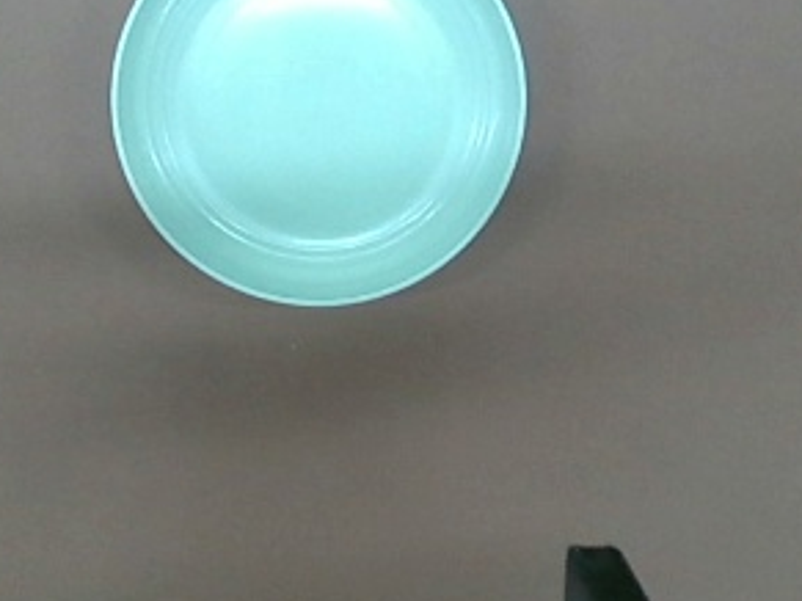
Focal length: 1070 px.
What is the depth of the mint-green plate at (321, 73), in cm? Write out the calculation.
Actual span ≈ 19.5 cm
Edges: (114, 99), (525, 99)
Span in pixels = 525 - 114 = 411 px
Distance from the camera = focal length * actual span / span in pixels = 1070 * 19.5 / 411 = 50.8 cm
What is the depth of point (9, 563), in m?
0.568
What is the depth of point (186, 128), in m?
0.525
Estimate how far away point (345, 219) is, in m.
0.535
